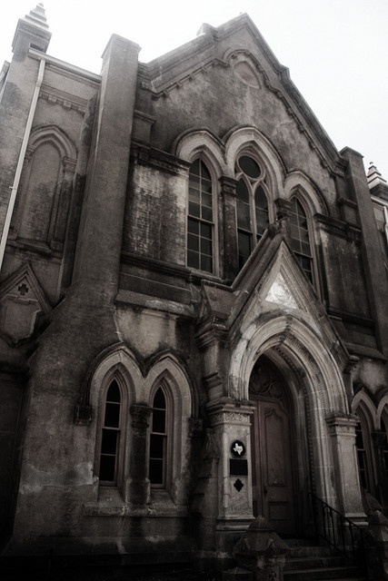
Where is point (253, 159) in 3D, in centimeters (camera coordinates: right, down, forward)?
(173, -380, 1494)

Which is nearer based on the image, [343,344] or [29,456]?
[29,456]

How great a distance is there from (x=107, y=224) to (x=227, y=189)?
13.4 ft

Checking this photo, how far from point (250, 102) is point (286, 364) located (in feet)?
26.7

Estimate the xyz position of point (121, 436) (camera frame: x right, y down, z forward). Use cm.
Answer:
(-131, 263, 930)

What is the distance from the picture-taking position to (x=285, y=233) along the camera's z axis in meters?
12.1

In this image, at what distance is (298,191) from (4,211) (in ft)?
28.4

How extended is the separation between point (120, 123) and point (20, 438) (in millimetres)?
7248

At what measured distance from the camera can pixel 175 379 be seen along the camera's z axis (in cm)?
1024

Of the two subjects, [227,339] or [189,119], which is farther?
[189,119]

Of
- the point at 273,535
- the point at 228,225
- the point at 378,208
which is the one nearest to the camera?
the point at 273,535

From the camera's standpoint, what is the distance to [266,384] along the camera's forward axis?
12.1 meters

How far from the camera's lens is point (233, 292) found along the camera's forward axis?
36.9 ft

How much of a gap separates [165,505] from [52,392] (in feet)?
9.45

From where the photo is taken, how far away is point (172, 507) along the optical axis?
9.25 m

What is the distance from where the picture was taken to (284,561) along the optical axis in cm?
789

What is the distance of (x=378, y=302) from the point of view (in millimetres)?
15023

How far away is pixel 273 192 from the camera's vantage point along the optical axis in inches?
577

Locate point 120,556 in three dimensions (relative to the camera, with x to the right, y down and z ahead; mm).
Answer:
(-1186, 4284, 8328)

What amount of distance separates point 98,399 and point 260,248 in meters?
5.05

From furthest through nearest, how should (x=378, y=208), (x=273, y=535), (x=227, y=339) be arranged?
(x=378, y=208), (x=227, y=339), (x=273, y=535)

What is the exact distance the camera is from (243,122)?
14.9 meters
